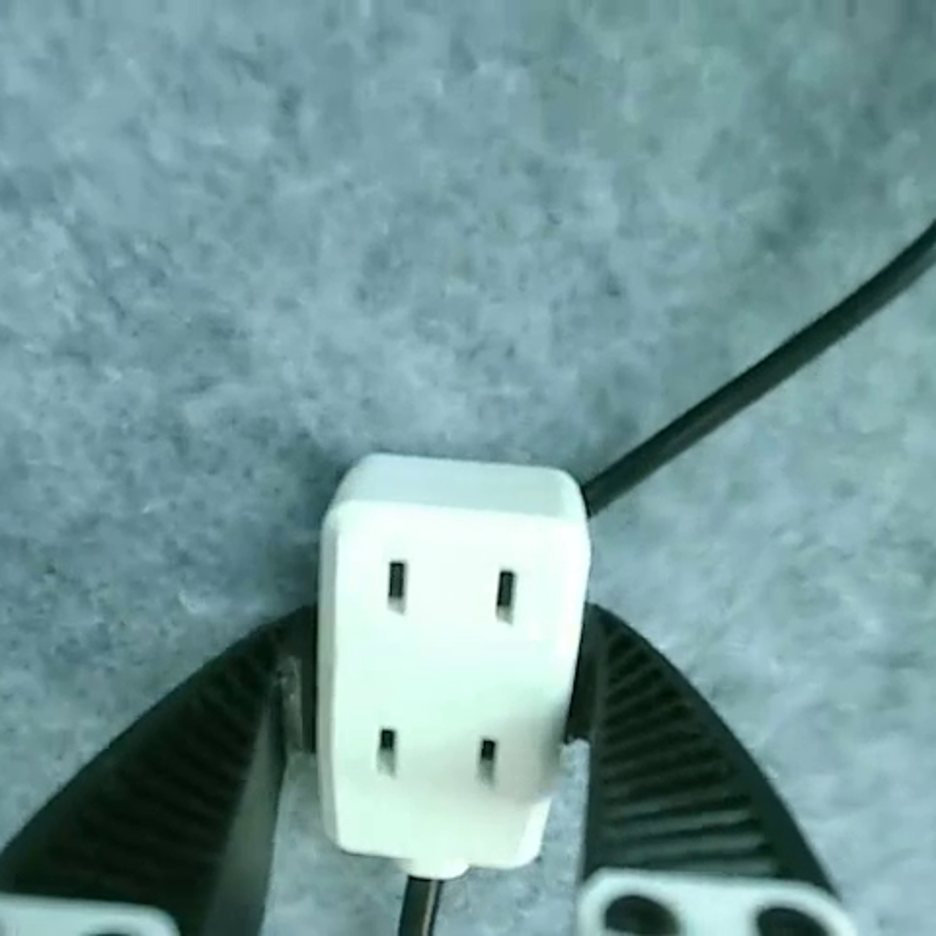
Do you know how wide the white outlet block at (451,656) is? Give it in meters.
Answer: 0.030 m
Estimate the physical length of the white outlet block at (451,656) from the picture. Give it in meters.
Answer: 0.055 m
